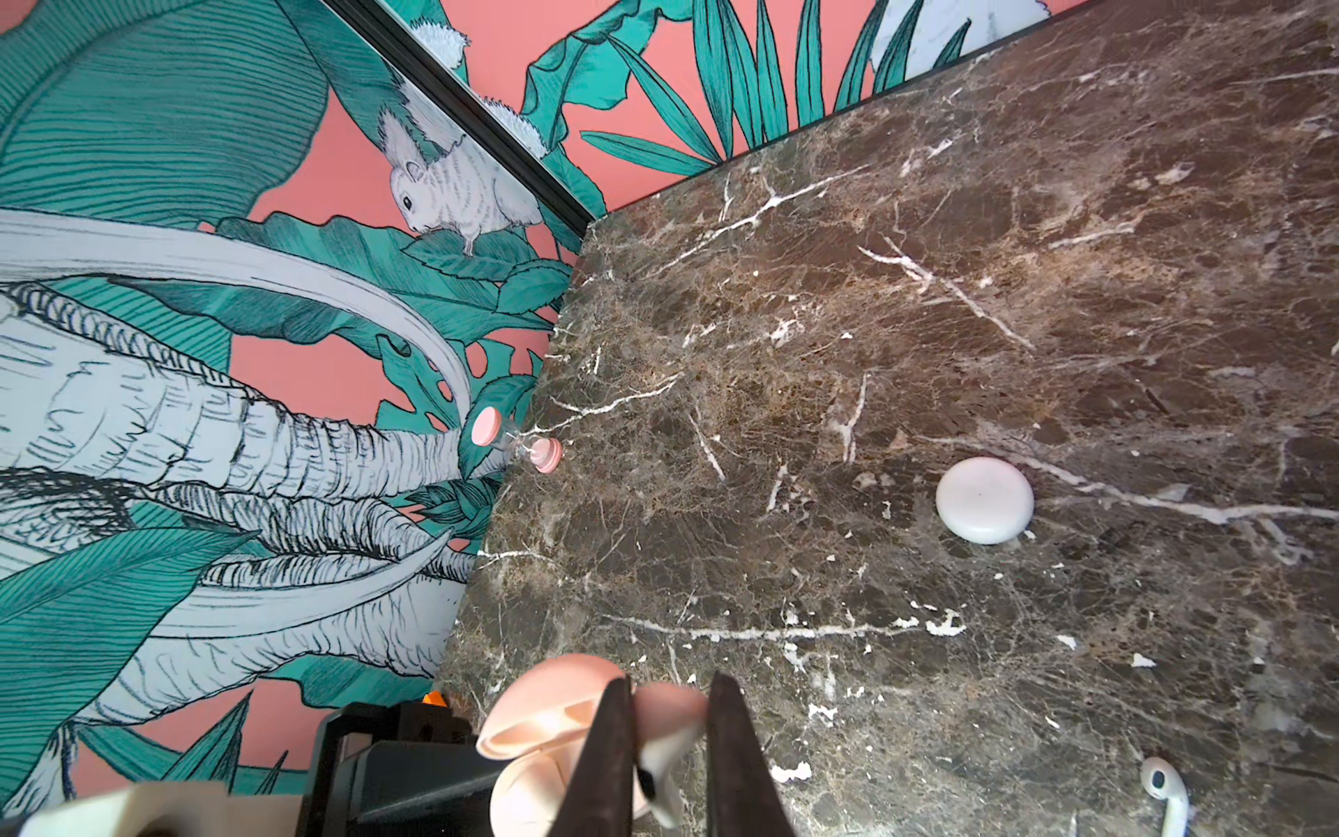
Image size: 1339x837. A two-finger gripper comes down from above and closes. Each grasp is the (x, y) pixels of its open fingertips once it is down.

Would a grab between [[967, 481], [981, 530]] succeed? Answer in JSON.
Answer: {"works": false, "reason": "too_narrow"}

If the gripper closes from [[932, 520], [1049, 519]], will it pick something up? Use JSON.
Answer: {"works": true}

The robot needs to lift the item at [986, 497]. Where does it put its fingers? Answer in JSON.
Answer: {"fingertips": [[927, 522], [1051, 483]]}

